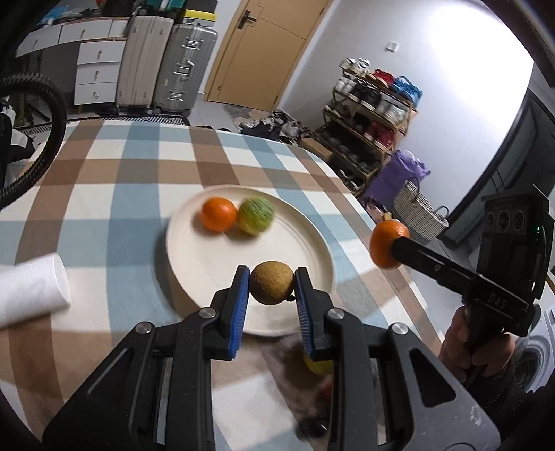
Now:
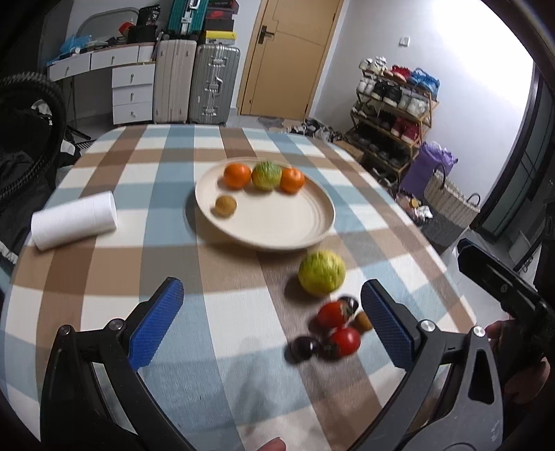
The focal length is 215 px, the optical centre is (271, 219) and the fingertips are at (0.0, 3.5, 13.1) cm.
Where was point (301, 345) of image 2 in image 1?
[313, 425]
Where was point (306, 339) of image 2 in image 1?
[315, 421]
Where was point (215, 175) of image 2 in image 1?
[190, 211]
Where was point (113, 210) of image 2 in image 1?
[62, 279]
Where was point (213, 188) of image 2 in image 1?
[187, 231]
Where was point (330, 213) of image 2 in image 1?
[329, 267]
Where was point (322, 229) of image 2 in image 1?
[321, 287]
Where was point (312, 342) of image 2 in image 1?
[323, 423]
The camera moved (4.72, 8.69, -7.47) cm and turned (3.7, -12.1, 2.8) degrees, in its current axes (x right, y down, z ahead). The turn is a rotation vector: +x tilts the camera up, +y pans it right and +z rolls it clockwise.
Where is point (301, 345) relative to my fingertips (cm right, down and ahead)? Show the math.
In image 1: (313, 425)
Lens distortion: too large to triangulate
Estimated depth ~ 17.4 cm
Right of the camera ~ 2.9 cm
Down from the camera ~ 11.8 cm
From the fingertips = (right, down, depth) - fingertips = (2.9, 11.8, 17.4) - (0.0, 3.5, 13.1) = (2.9, 8.3, 4.3) cm
Between the fingers? no
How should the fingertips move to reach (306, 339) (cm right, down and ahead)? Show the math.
In image 1: (315, 421)
Lens distortion: too large to triangulate
Estimated depth ~ 17.8 cm
Right of the camera ~ 3.3 cm
Down from the camera ~ 11.4 cm
From the fingertips = (right, down, depth) - fingertips = (3.3, 11.4, 17.8) - (0.0, 3.5, 13.1) = (3.3, 7.9, 4.7) cm
Between the fingers? no
